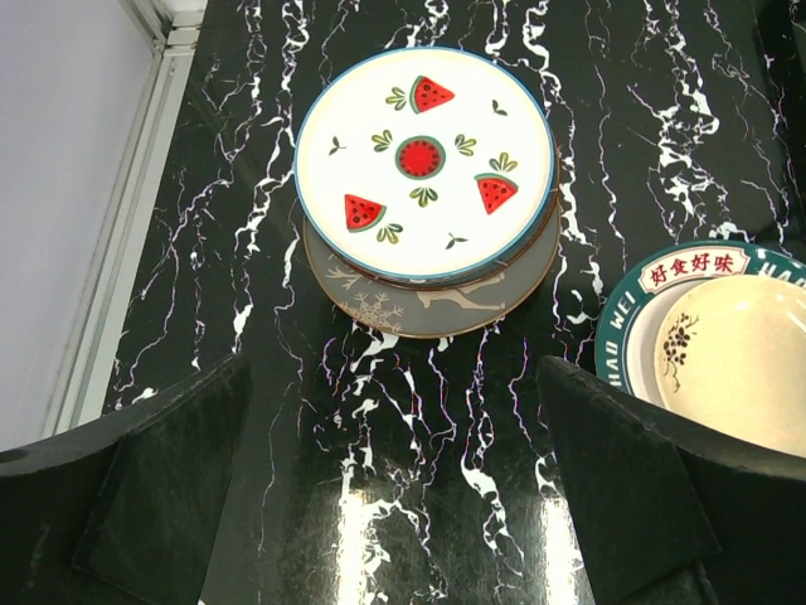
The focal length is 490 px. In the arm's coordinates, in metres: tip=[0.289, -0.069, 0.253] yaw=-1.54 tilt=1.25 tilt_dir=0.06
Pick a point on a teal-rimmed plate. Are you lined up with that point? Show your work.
Teal-rimmed plate: at (642, 299)
Spot straight below the gripper: (430, 451)
Gap right in the image ≈ 0.166 m
Gap up in the image ≈ 0.110 m
Image right, in the arm's axes = (cos(yaw), sin(yaw)) = (cos(-1.54), sin(-1.54)) = (0.031, -1.000)
Image up, in the arm's axes = (-sin(yaw), cos(yaw)) = (1.000, 0.031)
Move = gap right × image right + gap up × image up = 0.166 × (0.031, -1.000) + 0.110 × (1.000, 0.031) = (0.115, -0.163) m
Target = tip + move = (0.289, -0.069) + (0.115, -0.163) = (0.404, -0.232) m
Distance to move = √(0.115² + (-0.163)²) = 0.199 m
Lined up (within 0.02 m)? 0.199 ≥ 0.02, so no
